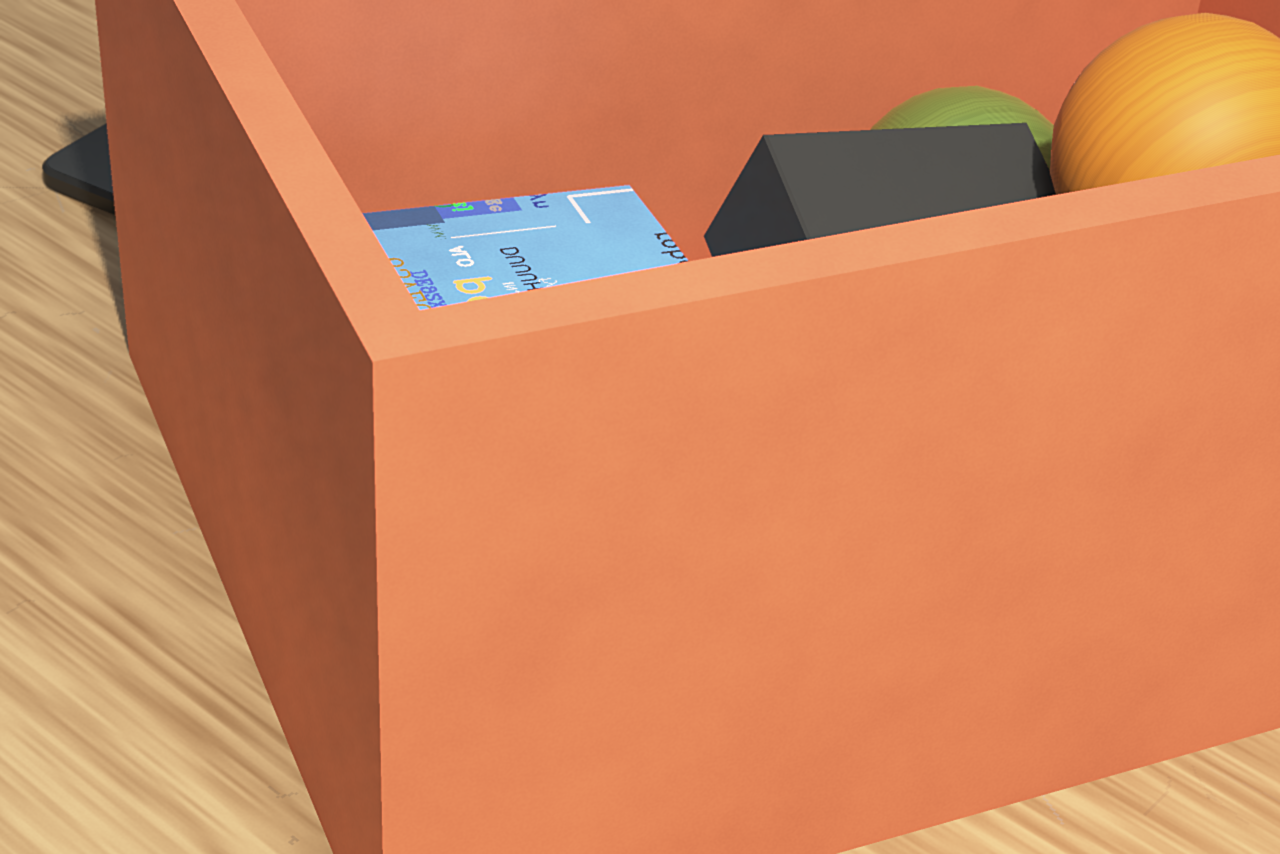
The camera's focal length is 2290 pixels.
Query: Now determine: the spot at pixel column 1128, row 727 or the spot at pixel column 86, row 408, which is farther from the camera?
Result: The spot at pixel column 86, row 408 is more distant.
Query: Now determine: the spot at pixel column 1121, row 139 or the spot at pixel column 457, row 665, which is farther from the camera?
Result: The spot at pixel column 1121, row 139 is more distant.
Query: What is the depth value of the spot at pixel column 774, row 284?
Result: 441 millimeters, roughly.
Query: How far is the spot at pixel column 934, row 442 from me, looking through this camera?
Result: About 483 millimeters.
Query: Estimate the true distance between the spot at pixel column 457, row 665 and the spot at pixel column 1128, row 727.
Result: My estimate is 192 millimeters.
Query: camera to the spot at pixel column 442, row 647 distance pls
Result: 461 millimeters from the camera.
